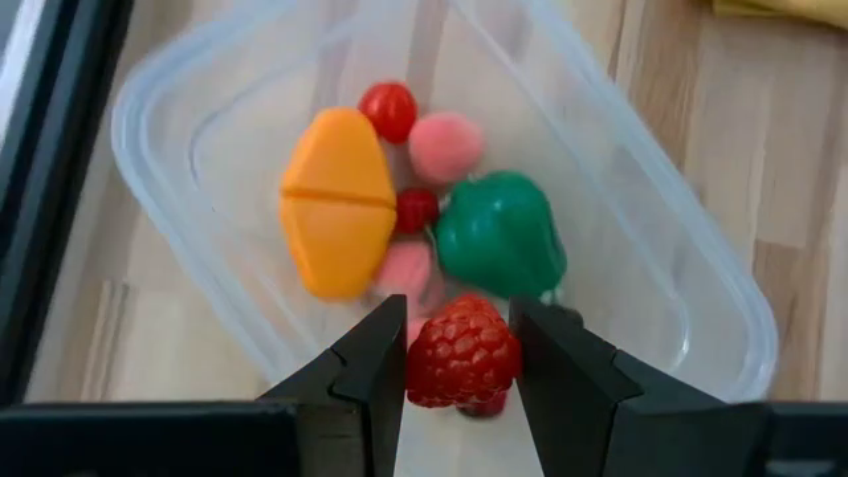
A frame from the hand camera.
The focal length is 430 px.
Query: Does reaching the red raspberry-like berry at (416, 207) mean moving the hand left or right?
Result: Left, I think.
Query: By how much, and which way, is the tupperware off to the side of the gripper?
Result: It's 10.6 cm left.
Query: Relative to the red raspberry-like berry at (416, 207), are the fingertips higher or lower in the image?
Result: In the image, the fingertips appear lower than the red raspberry-like berry at (416, 207).
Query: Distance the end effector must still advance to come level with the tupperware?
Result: Something like 11.2 cm.
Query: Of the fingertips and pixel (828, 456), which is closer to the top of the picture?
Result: The fingertips are nearer the top of the picture than pixel (828, 456).
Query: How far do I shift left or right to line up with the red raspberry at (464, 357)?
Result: It comes to 0.2 cm left.
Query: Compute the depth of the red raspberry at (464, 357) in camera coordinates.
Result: Approximately 9.3 cm.
